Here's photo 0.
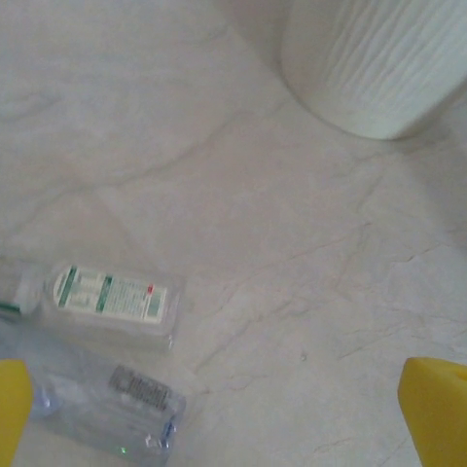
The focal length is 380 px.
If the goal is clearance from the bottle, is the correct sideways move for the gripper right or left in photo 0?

Right

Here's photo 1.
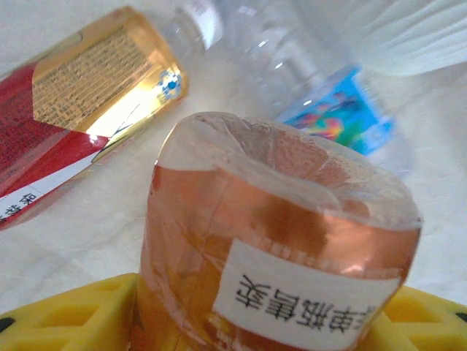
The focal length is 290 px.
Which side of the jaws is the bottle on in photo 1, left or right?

Left

